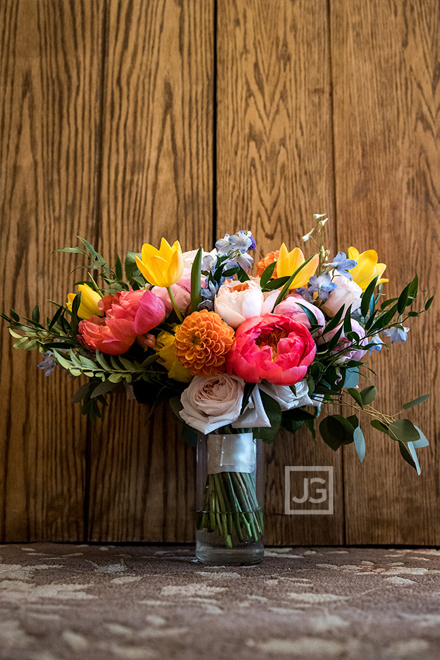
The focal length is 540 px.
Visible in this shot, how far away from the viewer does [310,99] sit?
3.58ft

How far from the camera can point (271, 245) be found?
3.46ft

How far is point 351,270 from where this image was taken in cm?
88

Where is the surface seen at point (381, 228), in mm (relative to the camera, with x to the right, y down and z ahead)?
(320, -202, 1066)

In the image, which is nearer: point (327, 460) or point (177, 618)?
point (177, 618)

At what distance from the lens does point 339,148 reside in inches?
42.7

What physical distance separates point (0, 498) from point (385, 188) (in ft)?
3.13

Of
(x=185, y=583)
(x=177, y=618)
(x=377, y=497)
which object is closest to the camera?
(x=177, y=618)

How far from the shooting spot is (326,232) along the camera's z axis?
1.06 m

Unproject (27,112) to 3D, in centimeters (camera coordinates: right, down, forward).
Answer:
(-39, -44, 109)

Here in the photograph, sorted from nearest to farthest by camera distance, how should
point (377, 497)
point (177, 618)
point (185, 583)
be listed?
1. point (177, 618)
2. point (185, 583)
3. point (377, 497)

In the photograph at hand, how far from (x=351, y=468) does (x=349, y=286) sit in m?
0.39

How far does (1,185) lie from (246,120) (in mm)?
509

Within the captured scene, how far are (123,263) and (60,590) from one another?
2.02ft

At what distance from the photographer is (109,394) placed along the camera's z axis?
3.32 ft

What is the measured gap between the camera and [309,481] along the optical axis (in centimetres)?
100

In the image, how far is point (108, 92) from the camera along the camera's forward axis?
1.09m

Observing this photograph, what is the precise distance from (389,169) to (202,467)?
70 centimetres

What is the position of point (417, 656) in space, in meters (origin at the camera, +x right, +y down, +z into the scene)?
(0.16, 0.27, 0.44)

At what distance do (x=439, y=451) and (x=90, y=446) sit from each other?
0.66m

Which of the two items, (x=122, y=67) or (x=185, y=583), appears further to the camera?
(x=122, y=67)

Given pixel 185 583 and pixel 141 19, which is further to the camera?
pixel 141 19

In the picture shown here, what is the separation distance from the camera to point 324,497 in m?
1.00
